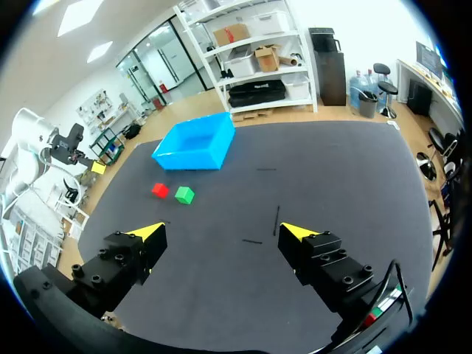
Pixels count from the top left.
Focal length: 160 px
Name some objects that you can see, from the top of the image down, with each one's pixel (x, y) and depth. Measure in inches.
- cardboard box: [268, 60]; 48.0 in
- white plastic box: [242, 62]; 51.7 in
- white metal shelf: [284, 69]; 49.7 in
- white plastic box: [296, 85]; 54.5 in
- black case: [257, 92]; 66.7 in
- white metal shelf: [286, 102]; 62.8 in
- blue plastic bin: [202, 143]; 20.2 in
- red cube: [159, 189]; 15.8 in
- green cube: [184, 195]; 13.7 in

